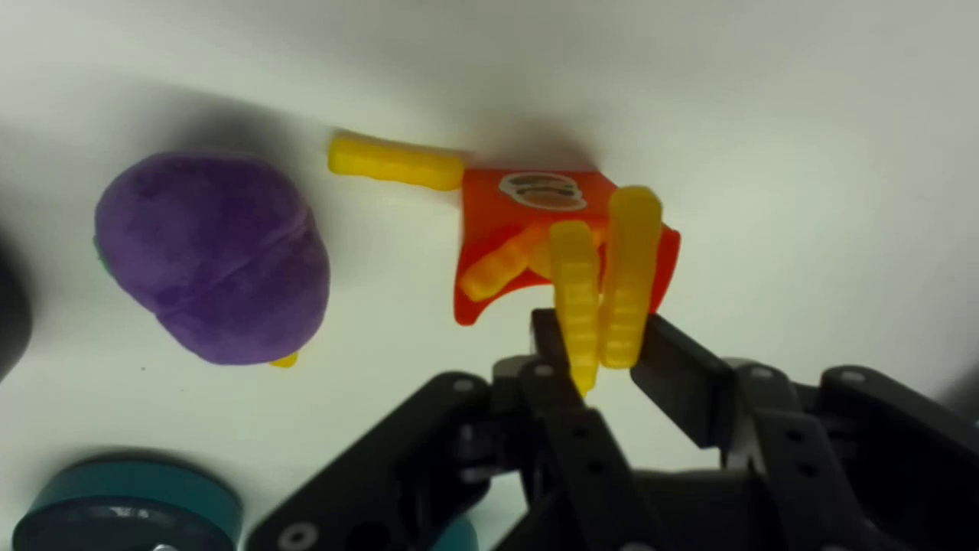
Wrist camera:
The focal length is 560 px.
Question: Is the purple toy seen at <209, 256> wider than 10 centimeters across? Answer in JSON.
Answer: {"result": false}

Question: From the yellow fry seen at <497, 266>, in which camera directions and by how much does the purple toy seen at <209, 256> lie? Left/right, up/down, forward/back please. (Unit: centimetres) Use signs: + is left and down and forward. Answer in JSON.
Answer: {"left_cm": 9.2, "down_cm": -0.3, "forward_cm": -1.9}

